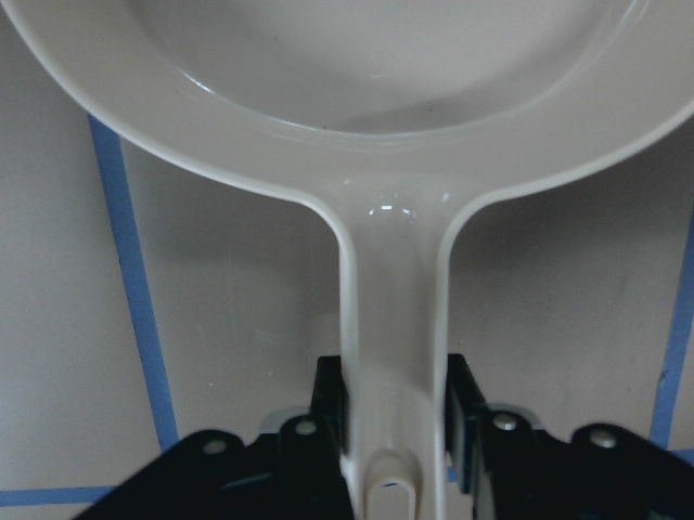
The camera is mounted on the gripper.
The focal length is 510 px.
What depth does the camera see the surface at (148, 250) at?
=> approximately 20.9cm
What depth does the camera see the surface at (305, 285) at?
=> approximately 21.7cm
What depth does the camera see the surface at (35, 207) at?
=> approximately 20.2cm
